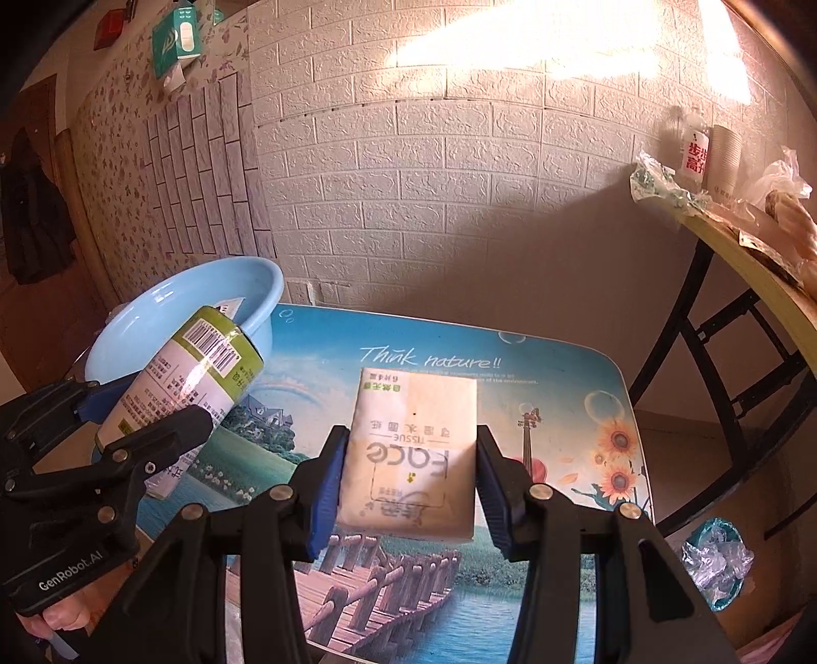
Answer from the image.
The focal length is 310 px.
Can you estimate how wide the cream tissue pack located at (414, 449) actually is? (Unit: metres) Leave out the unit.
0.045

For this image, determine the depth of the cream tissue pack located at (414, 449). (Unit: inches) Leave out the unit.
4.1

